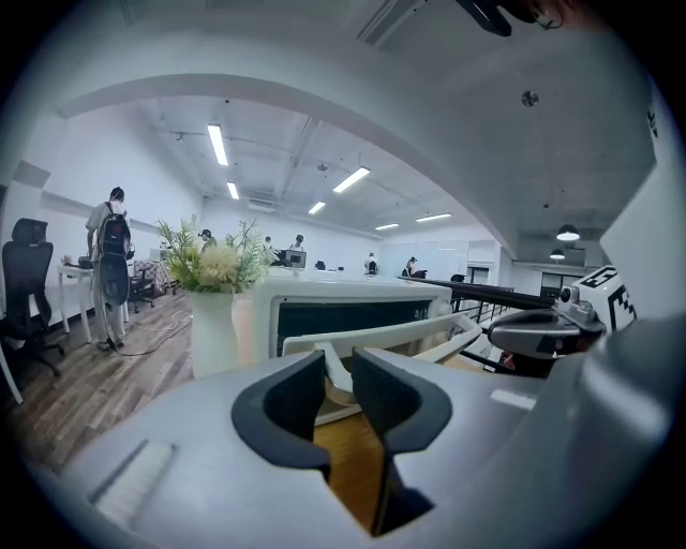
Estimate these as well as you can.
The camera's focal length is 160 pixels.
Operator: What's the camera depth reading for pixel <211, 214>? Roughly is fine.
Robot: 4.3 metres
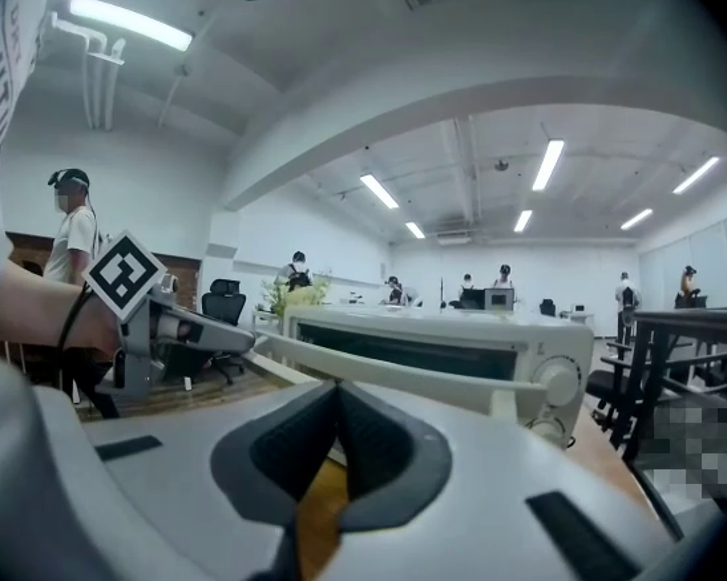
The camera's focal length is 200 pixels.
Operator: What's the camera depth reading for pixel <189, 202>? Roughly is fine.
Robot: 1.8 metres
